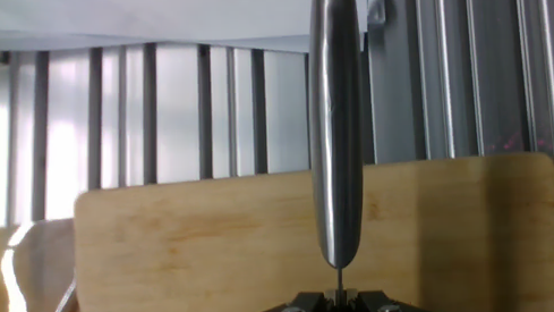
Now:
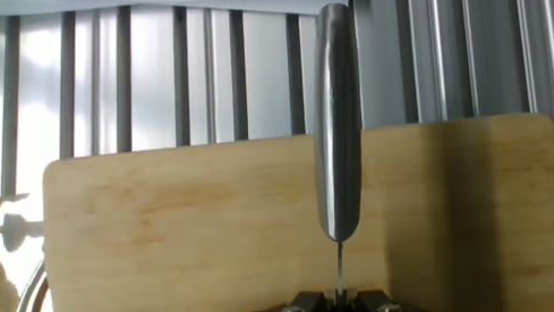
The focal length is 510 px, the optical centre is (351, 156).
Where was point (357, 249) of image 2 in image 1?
[370, 276]
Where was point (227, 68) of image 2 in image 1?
[247, 103]
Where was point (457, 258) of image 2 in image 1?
[462, 286]
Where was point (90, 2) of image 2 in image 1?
[117, 39]
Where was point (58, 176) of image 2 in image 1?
[89, 206]
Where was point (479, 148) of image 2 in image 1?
[484, 184]
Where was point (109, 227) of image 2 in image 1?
[138, 255]
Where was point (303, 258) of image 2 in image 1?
[320, 285]
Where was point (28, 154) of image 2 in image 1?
[58, 183]
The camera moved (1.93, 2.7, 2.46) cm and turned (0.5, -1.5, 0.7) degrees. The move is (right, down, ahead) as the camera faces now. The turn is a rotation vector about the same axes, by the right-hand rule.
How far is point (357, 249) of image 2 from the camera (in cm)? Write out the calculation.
Match in image 1: (370, 276)
Lens distortion: small
Corrected for the turn = (370, 276) rotated by (-0.5, 1.5, -0.7) degrees = (385, 281)
Shift in y = 281 - 249 = 32 px
Pixels from centre = 281 - 156 = 125 px
Depth = (focal length * move down - pixels from centre * move ahead) / shift = (510 * 2.7 - 125 * 2.46) / 32 = (1377 - 307.5) / 32 = 1069.5 / 32 = 33.4 cm
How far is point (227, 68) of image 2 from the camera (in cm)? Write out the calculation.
Match in image 1: (247, 103)
Lens distortion: small
Corrected for the turn = (247, 103) rotated by (-0.5, 1.5, -0.7) degrees = (260, 109)
Shift in y = 109 - 68 = 41 px
Pixels from centre = 109 - 156 = -47 px
Depth = (focal length * move down - pixels from centre * move ahead) / shift = (510 * 2.7 - (-47) * 2.46) / 41 = (1377 - (-115.62)) / 41 = 1492.62 / 41 = 36.4 cm
